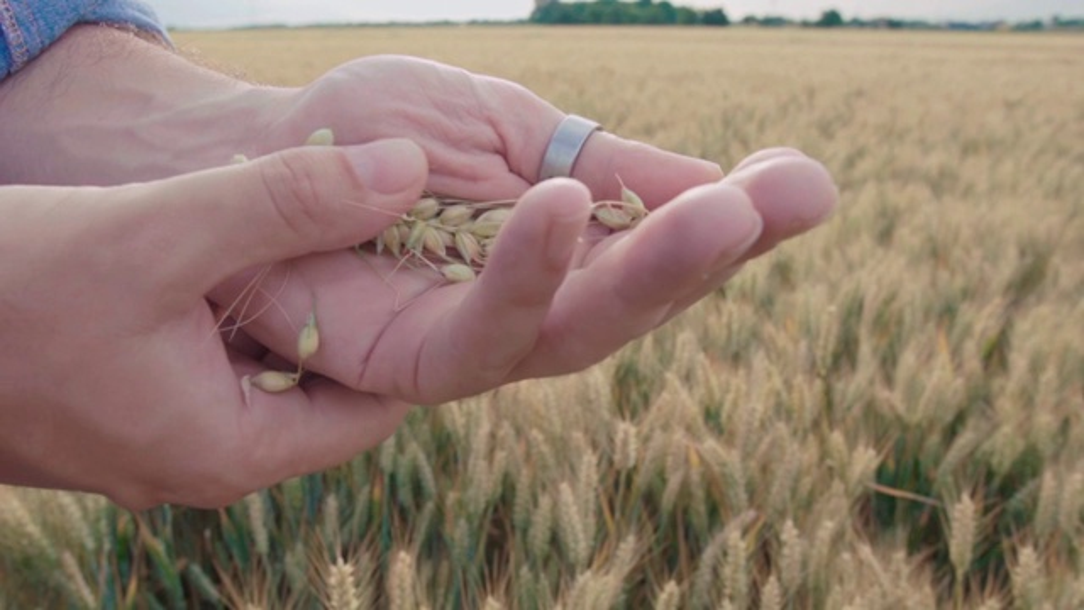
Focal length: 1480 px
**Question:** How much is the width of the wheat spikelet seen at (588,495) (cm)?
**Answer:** 1.5 cm

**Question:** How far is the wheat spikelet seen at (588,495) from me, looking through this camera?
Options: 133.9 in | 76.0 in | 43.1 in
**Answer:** 43.1 in

